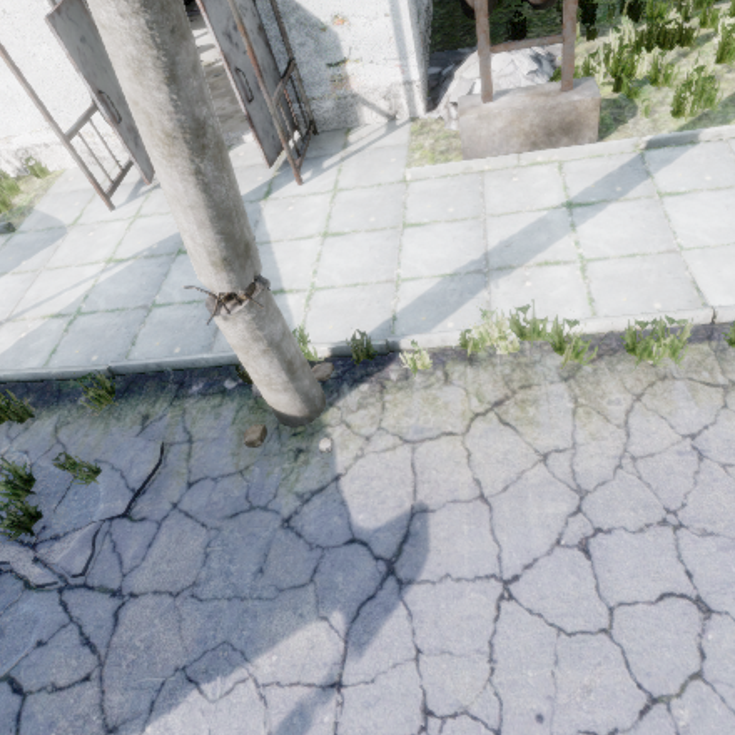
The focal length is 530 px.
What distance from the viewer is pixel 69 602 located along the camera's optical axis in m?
4.42

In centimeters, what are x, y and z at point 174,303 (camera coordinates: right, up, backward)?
(-224, 74, -674)

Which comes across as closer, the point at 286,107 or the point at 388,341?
the point at 388,341

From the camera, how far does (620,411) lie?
424 cm

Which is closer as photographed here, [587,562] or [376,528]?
[587,562]

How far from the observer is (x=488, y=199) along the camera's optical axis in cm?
664

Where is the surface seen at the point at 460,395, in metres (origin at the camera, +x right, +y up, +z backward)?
(0.86, -0.26, -4.78)

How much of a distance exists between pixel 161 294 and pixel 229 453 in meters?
2.81

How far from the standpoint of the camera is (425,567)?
12.6 feet

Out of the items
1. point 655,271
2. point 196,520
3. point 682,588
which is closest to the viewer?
point 682,588

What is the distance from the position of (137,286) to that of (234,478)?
3489mm

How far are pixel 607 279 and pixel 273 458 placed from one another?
3716 millimetres

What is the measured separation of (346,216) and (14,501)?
4730 mm

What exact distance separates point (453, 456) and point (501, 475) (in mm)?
439

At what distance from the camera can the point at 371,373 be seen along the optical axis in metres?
5.22

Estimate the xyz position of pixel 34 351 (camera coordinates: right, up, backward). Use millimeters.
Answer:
(-3808, 153, -6747)

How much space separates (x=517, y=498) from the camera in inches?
157

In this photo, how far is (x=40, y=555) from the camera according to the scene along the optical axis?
4776 mm

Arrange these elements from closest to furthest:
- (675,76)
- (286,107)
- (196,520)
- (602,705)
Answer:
(602,705), (196,520), (675,76), (286,107)

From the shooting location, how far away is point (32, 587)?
15.1 ft

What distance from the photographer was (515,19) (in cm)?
1016

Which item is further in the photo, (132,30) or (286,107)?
(286,107)

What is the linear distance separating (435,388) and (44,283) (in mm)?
5744
